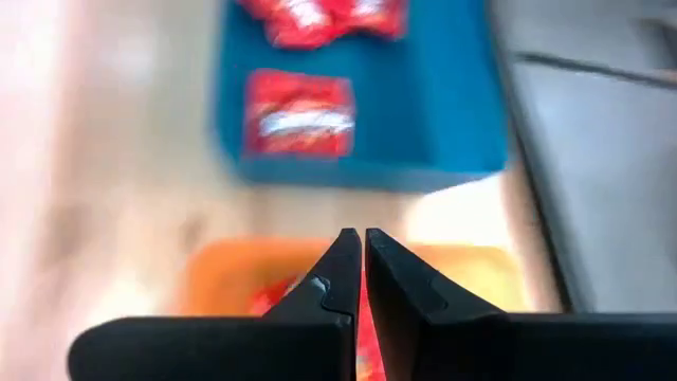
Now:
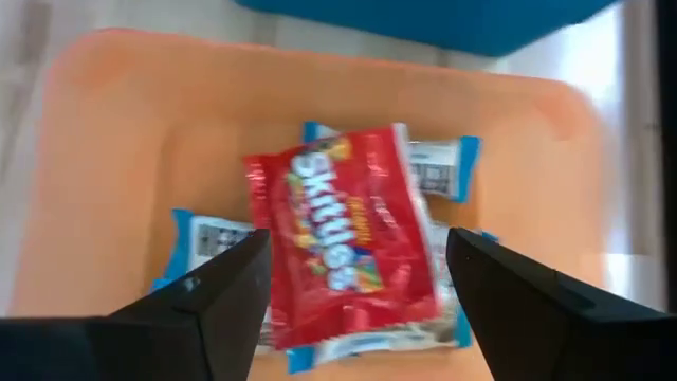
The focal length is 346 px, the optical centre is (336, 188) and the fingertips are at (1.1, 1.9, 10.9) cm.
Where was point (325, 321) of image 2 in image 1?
out of view
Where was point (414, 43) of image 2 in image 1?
[369, 194]
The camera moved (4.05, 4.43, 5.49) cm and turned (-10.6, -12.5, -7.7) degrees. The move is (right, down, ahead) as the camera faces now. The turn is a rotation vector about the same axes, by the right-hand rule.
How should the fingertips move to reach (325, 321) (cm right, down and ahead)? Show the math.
In image 1: out of view, so can't triangulate
Estimated depth ~ 13.1 cm
Right of the camera = (x - centre x) * depth / focal length = (325 - 336) * 13.1 / 346 = -0.4 cm
Down from the camera = (y - centre y) * depth / focal length = (321 - 188) * 13.1 / 346 = 5.0 cm
From the fingertips = (right, down, depth) - fingertips = (-0.4, 5.0, 13.1) - (1.1, 1.9, 10.9) = (-1.5, 3.1, 2.2) cm
Is that point where the fingertips would close? no
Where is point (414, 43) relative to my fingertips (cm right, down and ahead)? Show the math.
In image 1: (369, 194)
Lens distortion: small
With the camera's turn undone = (369, 194) rotated by (10.6, 12.5, 7.7) degrees = (452, 138)
Parallax in y = 138 - 43 = 95 px
Pixels from centre = 138 - 188 = -50 px
Depth = (focal length * move down - pixels from centre * move ahead) / parallax = (346 * 4.43 - (-50) * 5.49) / 95 = (1532.78 - (-274.5)) / 95 = 1807.28 / 95 = 19.0 cm
Right of the camera = (x - centre x) * depth / focal length = (414 - 336) * 19.0 / 346 = 4.3 cm
Down from the camera = (y - centre y) * depth / focal length = (43 - 188) * 19.0 / 346 = -8.0 cm
From the fingertips = (right, down, depth) - fingertips = (4.3, -8.0, 19.0) - (1.1, 1.9, 10.9) = (3.2, -9.9, 8.1) cm
Is that point where the fingertips would close? no
